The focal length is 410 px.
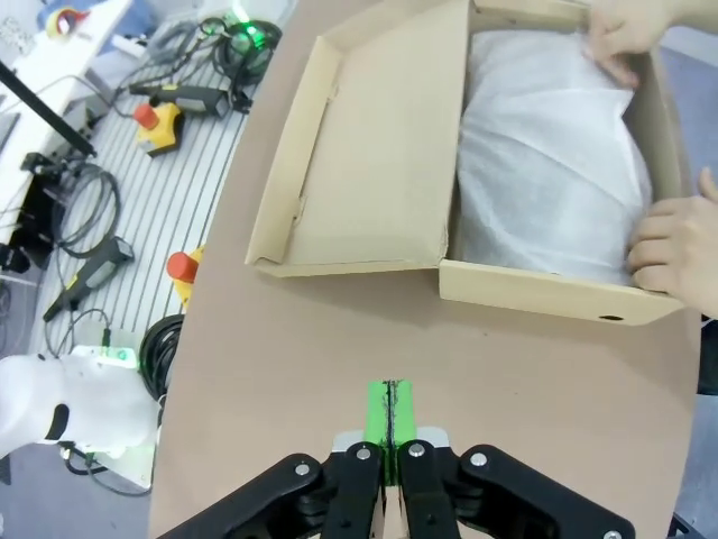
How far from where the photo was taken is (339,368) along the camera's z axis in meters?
0.41

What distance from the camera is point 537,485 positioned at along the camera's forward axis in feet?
0.27

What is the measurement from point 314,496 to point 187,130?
0.77 m

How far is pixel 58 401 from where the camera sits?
15.31 inches

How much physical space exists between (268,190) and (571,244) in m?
0.31

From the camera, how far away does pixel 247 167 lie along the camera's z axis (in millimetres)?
498

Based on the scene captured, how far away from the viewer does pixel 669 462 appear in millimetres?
303

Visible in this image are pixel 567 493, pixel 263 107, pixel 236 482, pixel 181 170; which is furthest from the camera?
pixel 181 170

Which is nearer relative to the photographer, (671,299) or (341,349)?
(671,299)

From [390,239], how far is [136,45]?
1.46m

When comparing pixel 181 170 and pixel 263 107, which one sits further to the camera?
pixel 181 170

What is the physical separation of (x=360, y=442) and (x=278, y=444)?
32.8 cm

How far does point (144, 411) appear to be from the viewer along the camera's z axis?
527 mm

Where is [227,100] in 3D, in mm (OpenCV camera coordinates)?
(-242, -332, 678)

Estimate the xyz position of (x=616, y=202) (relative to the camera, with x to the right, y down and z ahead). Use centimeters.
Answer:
(20.4, -6.1, 27.1)

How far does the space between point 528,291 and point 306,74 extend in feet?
1.24

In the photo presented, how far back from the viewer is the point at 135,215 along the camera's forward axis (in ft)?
2.23

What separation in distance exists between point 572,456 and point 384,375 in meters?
0.21

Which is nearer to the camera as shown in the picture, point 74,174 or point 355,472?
point 355,472

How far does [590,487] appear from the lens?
319 millimetres

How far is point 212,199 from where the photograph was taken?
646mm

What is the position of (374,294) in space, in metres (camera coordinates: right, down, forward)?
(0.017, 0.015, 0.418)

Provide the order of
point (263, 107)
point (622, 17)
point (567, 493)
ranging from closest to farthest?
1. point (567, 493)
2. point (622, 17)
3. point (263, 107)
